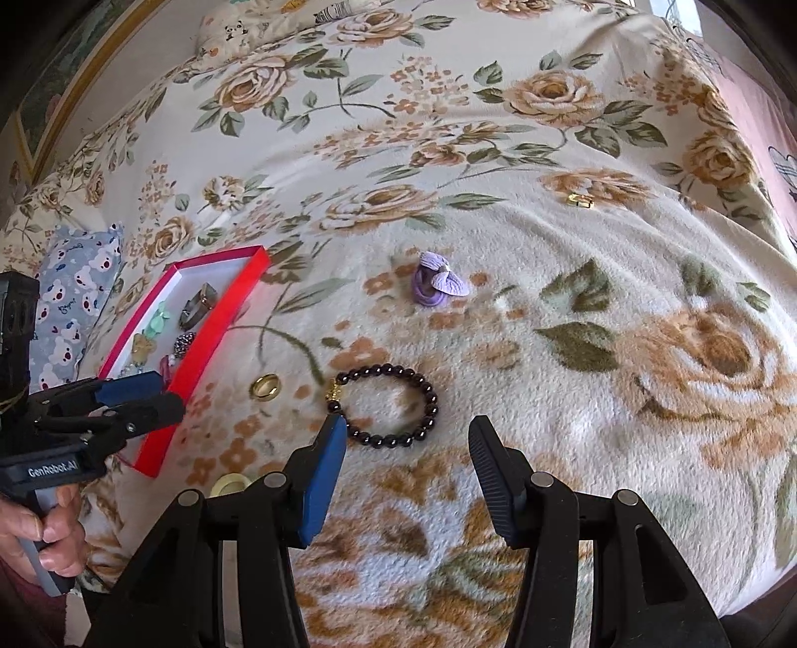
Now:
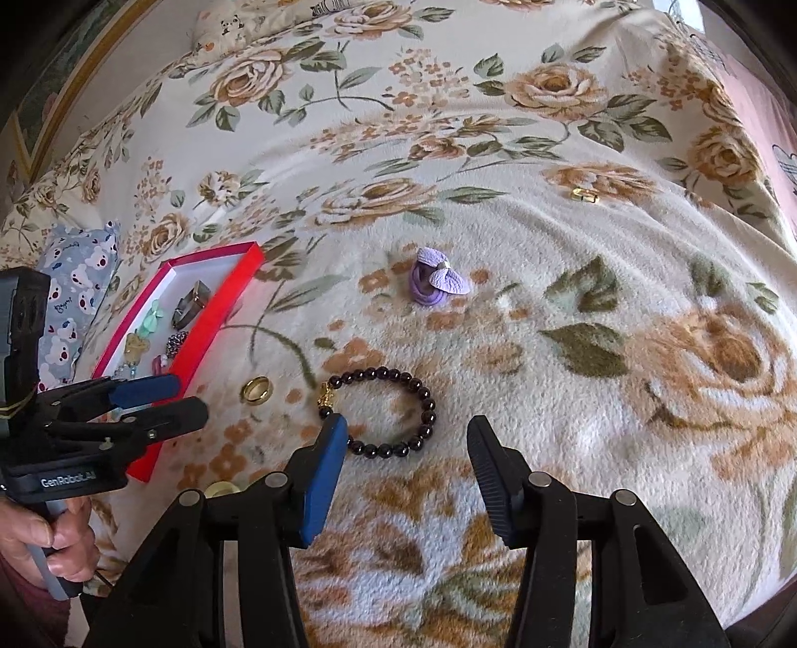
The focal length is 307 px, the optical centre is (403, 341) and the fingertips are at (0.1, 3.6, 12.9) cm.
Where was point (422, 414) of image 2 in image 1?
[425, 407]
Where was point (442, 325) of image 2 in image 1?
[443, 324]
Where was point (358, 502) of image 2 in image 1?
[365, 489]
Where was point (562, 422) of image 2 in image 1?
[556, 413]
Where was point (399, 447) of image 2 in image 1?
[404, 437]
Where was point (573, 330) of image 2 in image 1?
[566, 328]
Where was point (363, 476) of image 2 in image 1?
[370, 465]
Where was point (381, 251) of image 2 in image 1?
[385, 255]
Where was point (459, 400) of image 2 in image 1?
[459, 393]
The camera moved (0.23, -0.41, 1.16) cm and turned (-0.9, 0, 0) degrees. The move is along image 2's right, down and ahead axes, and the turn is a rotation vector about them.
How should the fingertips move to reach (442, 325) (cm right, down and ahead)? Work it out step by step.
Same point in image 1: (443, 324)
Lens distortion: small
With the camera's turn undone = (443, 324) rotated by (0.9, 0, 0) degrees = (443, 319)
Disparity in y = 319 − 325 = -6 px, too small to triangulate
Estimated depth ≈ 19.0 cm
Right of the camera = (x − centre x) × depth / focal length = (442 − 403) × 19.0 / 307 = 2.4 cm
Down from the camera = (y − centre y) × depth / focal length = (325 − 341) × 19.0 / 307 = -1.0 cm
From the fingertips = (right, down, depth) − fingertips = (2.4, -1.0, 19.0) − (0.1, 3.6, 12.9) = (2.3, -4.6, 6.1) cm
Between the fingers? no
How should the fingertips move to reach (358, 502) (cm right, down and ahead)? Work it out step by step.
Same point in image 1: (365, 489)
Lens distortion: too large to triangulate
Estimated depth ≈ 12.6 cm
Right of the camera ≈ -2.1 cm
Down from the camera ≈ 7.4 cm
From the fingertips = (right, down, depth) − fingertips = (-2.1, 7.4, 12.6) − (0.1, 3.6, 12.9) = (-2.2, 3.8, -0.3) cm
Between the fingers? no
